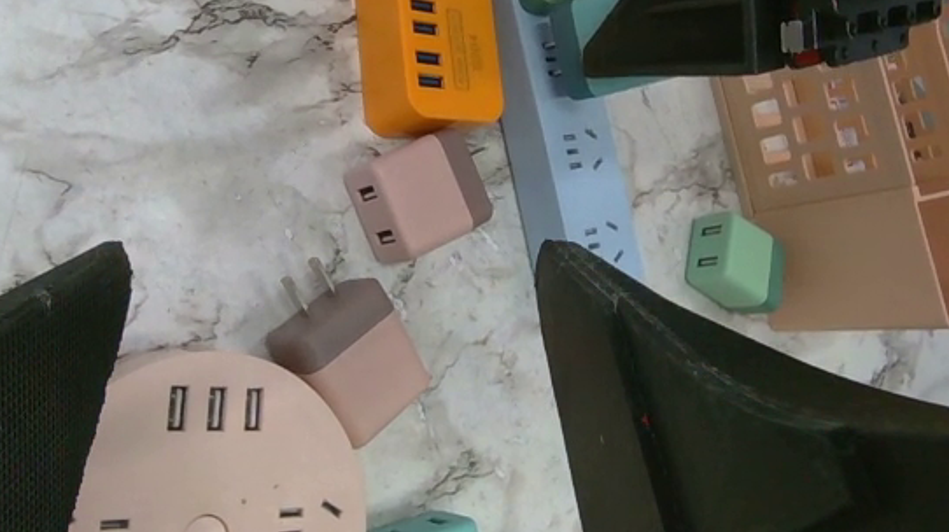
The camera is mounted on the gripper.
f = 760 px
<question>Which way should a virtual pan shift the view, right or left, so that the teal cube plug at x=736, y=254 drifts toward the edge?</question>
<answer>left</answer>
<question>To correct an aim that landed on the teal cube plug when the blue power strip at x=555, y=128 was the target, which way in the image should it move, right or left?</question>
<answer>left</answer>
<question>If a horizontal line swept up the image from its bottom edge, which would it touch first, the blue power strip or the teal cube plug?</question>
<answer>the teal cube plug</answer>
